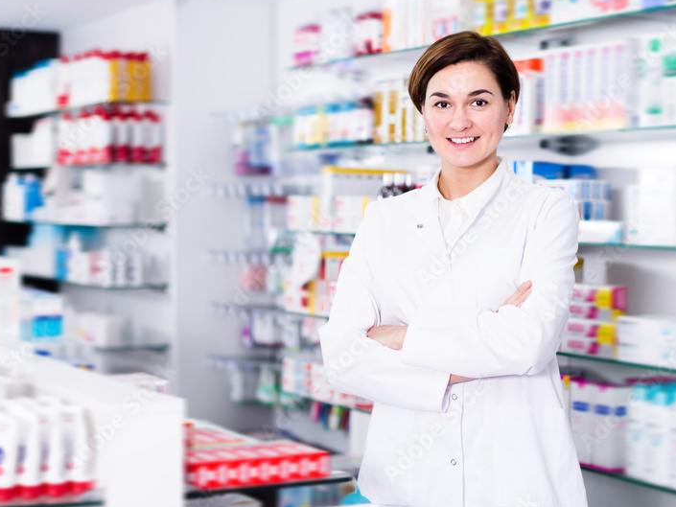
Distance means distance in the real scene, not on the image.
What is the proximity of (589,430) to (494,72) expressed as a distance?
70.2 inches

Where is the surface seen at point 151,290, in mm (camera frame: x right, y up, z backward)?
(-1233, -248, -6972)

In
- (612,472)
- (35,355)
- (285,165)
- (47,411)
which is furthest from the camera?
(285,165)

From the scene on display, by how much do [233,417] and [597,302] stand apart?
368cm

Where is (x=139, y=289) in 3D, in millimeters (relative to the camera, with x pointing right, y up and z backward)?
(-1345, -247, -7131)

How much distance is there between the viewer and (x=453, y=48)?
2.22m

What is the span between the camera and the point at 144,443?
1.95 metres

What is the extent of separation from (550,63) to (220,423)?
3.79m

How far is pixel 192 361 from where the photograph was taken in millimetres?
6646

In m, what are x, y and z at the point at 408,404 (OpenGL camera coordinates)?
(0.15, -0.32, -2.17)

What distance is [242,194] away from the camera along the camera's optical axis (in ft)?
20.7

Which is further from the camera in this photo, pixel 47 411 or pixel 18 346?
pixel 18 346

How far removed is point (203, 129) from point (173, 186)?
16.2 inches

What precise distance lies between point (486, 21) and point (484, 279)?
86.0 inches

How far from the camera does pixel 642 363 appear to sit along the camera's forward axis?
3428mm

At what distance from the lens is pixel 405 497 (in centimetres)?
218

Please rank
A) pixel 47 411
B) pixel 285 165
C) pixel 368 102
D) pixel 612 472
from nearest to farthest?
pixel 47 411, pixel 612 472, pixel 368 102, pixel 285 165

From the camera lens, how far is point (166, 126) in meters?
6.73

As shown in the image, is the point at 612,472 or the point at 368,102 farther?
the point at 368,102

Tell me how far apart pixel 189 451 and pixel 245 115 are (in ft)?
14.4

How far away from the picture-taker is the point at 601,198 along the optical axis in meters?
3.72

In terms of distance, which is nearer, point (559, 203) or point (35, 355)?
point (559, 203)

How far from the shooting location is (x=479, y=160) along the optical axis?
223 cm
